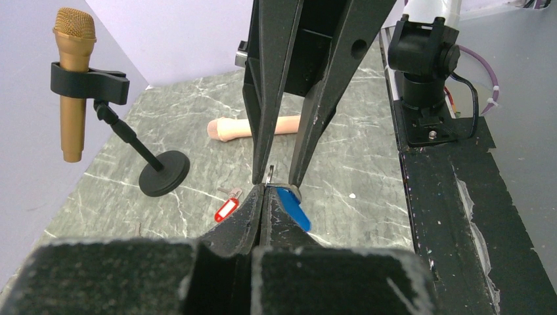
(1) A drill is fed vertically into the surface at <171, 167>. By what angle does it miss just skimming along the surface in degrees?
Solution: 87 deg
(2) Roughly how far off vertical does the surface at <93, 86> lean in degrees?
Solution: 2 deg
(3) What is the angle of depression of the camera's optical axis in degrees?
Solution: 45 deg
